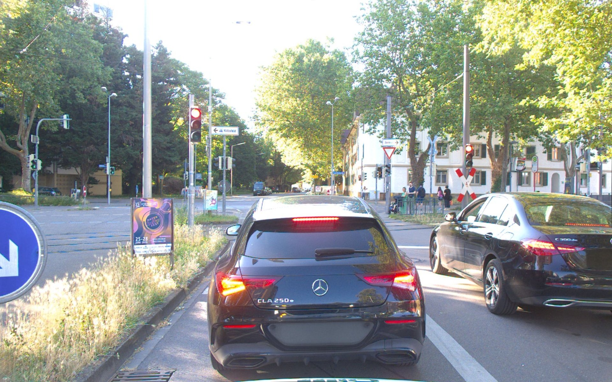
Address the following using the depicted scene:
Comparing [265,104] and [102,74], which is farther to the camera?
[265,104]

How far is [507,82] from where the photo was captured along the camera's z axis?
3624 centimetres

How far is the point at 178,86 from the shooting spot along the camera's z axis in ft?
210

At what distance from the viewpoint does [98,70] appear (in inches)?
1660

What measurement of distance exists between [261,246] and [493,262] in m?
3.77

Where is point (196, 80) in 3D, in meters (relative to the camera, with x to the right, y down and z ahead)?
(-14.62, -13.14, 65.91)

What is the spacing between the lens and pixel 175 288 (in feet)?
23.7

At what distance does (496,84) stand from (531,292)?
3211 cm

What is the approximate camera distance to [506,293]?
235 inches

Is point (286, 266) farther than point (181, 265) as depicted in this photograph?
No

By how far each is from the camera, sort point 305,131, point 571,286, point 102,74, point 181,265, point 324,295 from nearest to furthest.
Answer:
point 324,295
point 571,286
point 181,265
point 102,74
point 305,131

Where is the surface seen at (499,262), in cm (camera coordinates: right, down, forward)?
(228, 86, 622)

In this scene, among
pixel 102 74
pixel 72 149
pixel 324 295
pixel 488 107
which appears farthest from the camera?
pixel 72 149

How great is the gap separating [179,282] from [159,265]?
3.90 ft

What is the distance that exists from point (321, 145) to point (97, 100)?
29.3 m

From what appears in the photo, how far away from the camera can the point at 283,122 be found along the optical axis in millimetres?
67861

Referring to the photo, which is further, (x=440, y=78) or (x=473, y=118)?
(x=440, y=78)

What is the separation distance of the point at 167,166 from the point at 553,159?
45.9m

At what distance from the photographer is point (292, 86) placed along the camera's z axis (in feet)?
205

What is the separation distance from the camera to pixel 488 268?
257 inches

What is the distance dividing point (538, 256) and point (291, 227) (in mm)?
2939

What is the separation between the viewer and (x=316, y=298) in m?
3.40

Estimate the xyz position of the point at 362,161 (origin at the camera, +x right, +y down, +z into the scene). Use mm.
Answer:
(6343, -3060, 63169)
